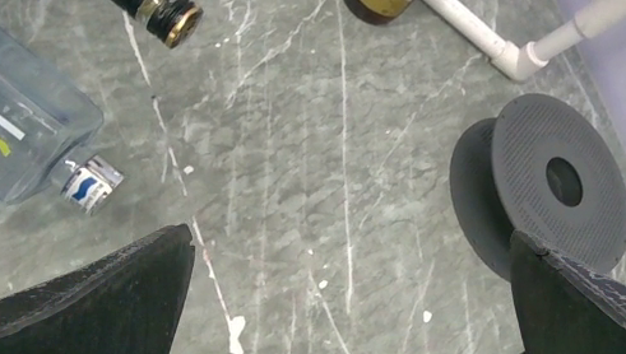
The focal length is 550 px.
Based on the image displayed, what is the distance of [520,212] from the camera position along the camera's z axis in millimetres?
493

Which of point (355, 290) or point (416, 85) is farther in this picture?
point (416, 85)

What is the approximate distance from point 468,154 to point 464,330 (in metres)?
0.185

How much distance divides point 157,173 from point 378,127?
21.6 cm

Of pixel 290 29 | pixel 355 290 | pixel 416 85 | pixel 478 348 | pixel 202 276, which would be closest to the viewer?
pixel 202 276

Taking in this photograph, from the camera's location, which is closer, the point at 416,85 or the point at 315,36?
the point at 315,36

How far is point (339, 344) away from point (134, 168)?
0.211 meters

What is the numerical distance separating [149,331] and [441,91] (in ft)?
1.707

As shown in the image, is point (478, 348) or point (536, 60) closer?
point (478, 348)

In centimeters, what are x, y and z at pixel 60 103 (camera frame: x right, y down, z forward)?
(-13.9, -4.1, 32.1)

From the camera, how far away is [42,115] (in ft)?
1.006

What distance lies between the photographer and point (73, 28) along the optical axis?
1.459ft

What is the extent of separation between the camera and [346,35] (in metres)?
0.564

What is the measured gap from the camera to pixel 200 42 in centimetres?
48.9

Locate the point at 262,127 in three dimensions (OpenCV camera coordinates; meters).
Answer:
(-0.042, -0.042, 0.485)

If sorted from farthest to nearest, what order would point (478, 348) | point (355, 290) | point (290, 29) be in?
1. point (290, 29)
2. point (478, 348)
3. point (355, 290)

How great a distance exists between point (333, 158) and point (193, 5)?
0.228m

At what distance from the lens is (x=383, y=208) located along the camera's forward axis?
0.510m

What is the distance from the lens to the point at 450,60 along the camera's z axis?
62.2 centimetres

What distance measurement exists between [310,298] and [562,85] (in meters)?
0.475

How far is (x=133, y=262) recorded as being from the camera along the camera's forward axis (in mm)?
118

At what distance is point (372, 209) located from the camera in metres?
0.506

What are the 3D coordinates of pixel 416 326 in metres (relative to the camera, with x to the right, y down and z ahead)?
(0.093, 0.133, 0.483)
